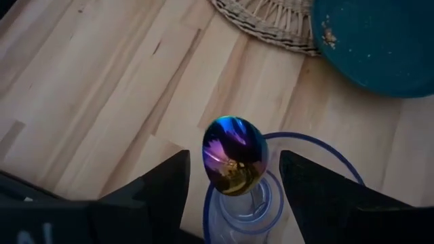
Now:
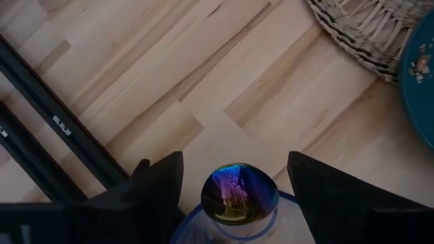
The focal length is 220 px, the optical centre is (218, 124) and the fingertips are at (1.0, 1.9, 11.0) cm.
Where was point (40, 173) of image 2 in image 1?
out of view
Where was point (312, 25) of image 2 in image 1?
[240, 34]
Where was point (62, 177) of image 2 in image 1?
out of view
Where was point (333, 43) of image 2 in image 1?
[261, 42]
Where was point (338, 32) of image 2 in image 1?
[261, 33]
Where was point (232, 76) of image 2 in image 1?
[193, 94]
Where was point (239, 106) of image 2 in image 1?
[209, 116]
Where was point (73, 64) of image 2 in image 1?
[32, 141]
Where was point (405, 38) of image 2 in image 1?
[309, 23]
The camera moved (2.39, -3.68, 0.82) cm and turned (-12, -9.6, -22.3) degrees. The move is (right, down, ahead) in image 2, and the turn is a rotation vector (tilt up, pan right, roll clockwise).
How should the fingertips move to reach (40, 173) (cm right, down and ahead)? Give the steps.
In image 1: out of view, so can't triangulate
Depth by eye ≈ 24.5 cm
Right of the camera ≈ -20.1 cm
Down from the camera ≈ 5.5 cm
From the fingertips = (right, down, depth) - fingertips = (-20.1, 5.5, 24.5) - (1.0, 1.9, 11.0) = (-21.1, 3.6, 13.5) cm
Between the fingers? no
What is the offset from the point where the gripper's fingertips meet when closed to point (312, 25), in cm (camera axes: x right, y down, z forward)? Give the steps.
In image 1: (240, 34)
Lens distortion: small
Without the rotation = (240, 34) rotated by (12, 9.6, 22.3) degrees = (331, -4)
Parallax in y = -4 - 25 = -29 px
Pixels from centre = -4 - 124 = -128 px
Depth = (focal length × move down - pixels from centre × move ahead) / parallax = (220 × (-3.68) - (-128) × 0.82) / (-29) = (-809.6 - (-104.96)) / (-29) = -704.64 / (-29) = 24.3 cm
Right of the camera = (x - centre x) × depth / focal length = (312 - 218) × 24.3 / 220 = 10.4 cm
Down from the camera = (y - centre y) × depth / focal length = (25 - 124) × 24.3 / 220 = -10.9 cm
From the fingertips = (right, down, depth) - fingertips = (10.4, -10.9, 24.3) - (1.0, 1.9, 11.0) = (9.4, -12.8, 13.3) cm
Between the fingers? no
